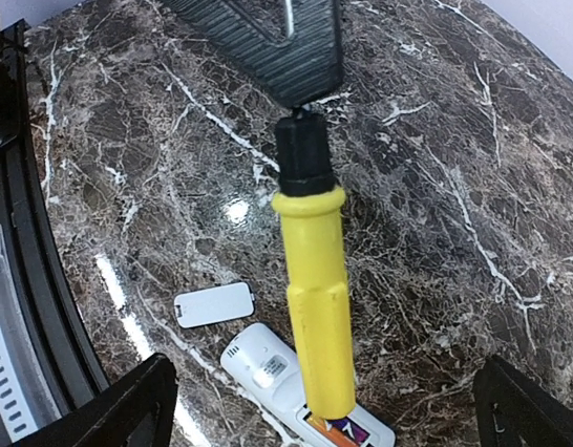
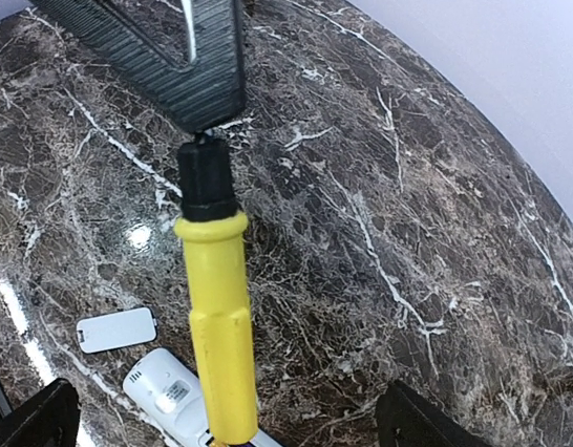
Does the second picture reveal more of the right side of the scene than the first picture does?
yes
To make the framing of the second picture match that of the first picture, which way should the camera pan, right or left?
left
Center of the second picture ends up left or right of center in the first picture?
right
